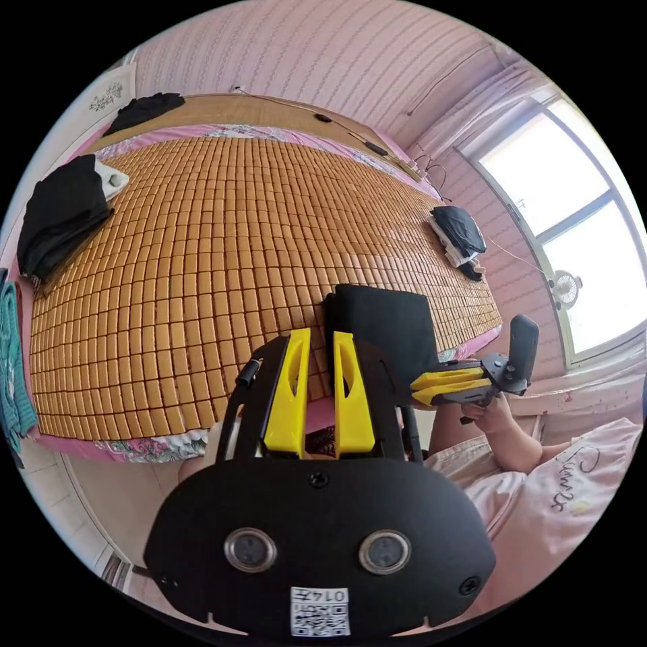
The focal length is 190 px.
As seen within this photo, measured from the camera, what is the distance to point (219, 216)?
30.6cm

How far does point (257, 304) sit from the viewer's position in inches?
11.47

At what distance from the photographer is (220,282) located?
0.274 metres

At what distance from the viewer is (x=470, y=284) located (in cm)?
70.4

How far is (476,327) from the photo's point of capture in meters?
0.611

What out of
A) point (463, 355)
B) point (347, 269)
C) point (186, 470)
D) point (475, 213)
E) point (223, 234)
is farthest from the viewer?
point (475, 213)

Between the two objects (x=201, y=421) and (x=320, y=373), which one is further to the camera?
(x=320, y=373)

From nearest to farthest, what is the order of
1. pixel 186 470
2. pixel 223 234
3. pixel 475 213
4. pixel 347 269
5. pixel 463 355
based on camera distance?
pixel 186 470, pixel 223 234, pixel 347 269, pixel 463 355, pixel 475 213

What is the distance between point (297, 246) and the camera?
0.363m

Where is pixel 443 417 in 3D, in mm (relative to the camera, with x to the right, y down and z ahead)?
(317, 233, 417)

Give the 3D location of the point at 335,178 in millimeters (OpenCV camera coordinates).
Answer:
(35, -491, 502)

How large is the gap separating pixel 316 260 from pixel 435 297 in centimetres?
38.5

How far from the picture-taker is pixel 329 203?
1.476 ft

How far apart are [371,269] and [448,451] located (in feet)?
1.476

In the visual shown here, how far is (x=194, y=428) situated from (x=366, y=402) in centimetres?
25.5

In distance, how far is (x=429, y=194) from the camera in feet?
2.878

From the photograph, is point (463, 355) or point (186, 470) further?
point (463, 355)

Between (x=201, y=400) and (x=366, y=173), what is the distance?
0.898m

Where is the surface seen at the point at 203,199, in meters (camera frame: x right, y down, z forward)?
(-0.263, -0.280, 0.300)

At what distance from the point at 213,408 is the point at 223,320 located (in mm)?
129

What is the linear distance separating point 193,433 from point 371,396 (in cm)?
26.0

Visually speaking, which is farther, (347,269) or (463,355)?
(463,355)

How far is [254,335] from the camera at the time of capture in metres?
0.277
